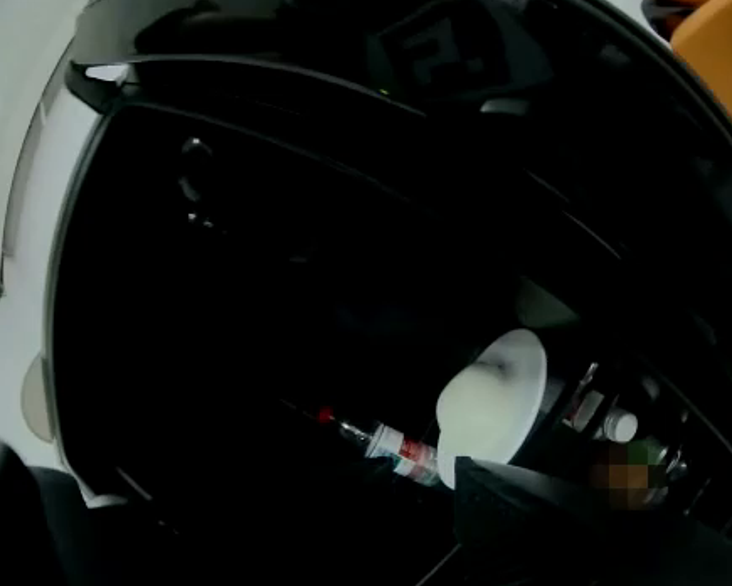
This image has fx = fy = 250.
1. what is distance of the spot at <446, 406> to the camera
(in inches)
Around 7.8 inches
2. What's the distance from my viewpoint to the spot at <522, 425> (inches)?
Around 5.2 inches
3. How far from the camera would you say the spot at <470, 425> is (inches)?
Around 6.8 inches
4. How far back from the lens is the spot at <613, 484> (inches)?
Around 8.7 inches
